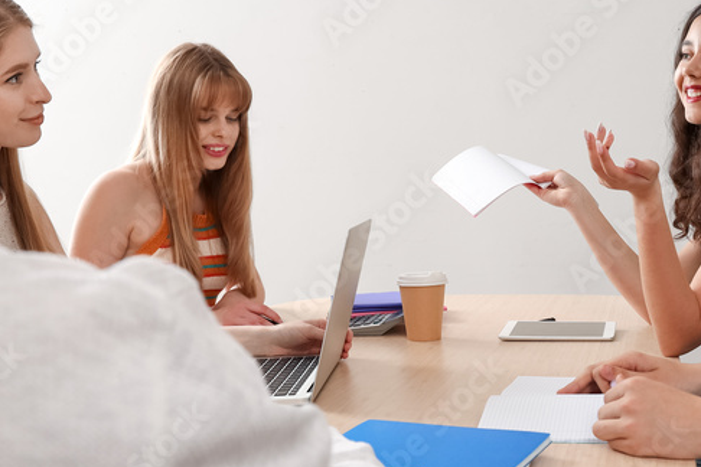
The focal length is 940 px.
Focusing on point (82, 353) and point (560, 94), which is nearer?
point (82, 353)

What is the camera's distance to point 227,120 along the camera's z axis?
260 cm

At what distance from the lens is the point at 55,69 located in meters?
4.22

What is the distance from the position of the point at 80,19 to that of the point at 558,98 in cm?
206

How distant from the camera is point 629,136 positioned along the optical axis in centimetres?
357

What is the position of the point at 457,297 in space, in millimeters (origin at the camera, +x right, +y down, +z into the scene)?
(285, 170, 2471)

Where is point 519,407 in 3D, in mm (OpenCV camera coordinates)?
(230, 237, 1257)

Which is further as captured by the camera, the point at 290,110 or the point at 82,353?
the point at 290,110

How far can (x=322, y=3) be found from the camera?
388 centimetres

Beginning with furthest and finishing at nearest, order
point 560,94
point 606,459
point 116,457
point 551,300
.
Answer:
1. point 560,94
2. point 551,300
3. point 606,459
4. point 116,457

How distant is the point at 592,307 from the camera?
2199 millimetres

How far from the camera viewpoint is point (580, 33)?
3.59 meters

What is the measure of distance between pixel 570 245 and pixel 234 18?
1.66 m

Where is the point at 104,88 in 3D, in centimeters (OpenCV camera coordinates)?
(-102, -61, 420)

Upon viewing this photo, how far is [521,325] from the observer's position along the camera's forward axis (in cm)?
194

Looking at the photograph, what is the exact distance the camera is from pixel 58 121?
13.9 ft

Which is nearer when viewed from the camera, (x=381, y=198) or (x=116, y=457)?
(x=116, y=457)

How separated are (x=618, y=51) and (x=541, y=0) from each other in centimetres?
36

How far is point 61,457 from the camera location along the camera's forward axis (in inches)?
17.9

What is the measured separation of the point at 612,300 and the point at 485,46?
1.68m

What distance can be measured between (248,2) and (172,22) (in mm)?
348

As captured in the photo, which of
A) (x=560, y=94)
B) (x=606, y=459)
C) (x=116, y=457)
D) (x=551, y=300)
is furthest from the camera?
(x=560, y=94)

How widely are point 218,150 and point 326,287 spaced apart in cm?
154
